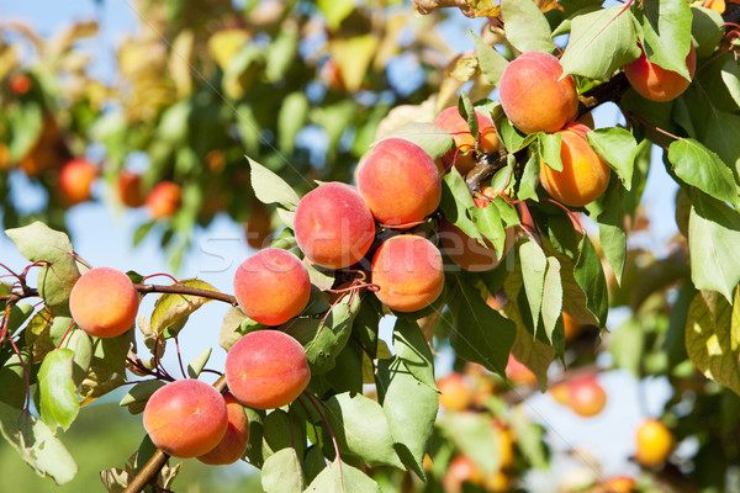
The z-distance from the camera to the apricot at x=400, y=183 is five hundred eighty-seven millimetres.
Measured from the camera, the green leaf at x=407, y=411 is five hundred seventy-nine millimetres away.
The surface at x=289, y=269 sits five hundred seventy-seven millimetres from the camera.
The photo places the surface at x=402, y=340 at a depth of six hundred millimetres.
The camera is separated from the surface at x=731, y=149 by six hundred forty-two millimetres.
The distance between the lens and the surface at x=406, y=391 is five hundred eighty-six millimetres.
